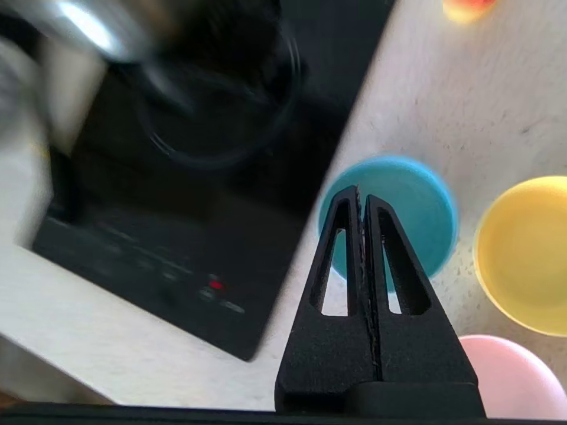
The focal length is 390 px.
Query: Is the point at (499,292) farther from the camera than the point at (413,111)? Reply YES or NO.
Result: NO
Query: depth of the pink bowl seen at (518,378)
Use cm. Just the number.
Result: 28.8
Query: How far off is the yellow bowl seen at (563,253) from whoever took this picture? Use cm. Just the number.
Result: 30.2
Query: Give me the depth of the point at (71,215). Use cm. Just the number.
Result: 43.0
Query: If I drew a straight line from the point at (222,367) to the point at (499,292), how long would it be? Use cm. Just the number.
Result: 25.9
